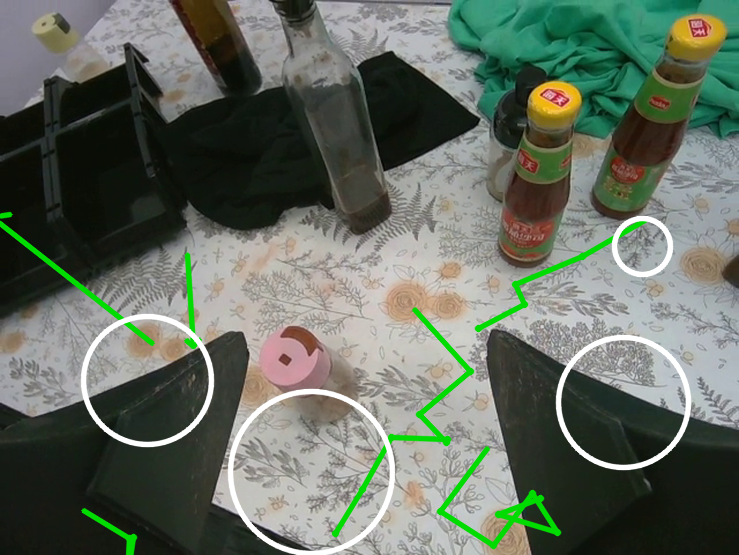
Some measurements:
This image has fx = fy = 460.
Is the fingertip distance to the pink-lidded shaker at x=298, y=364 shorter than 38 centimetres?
yes
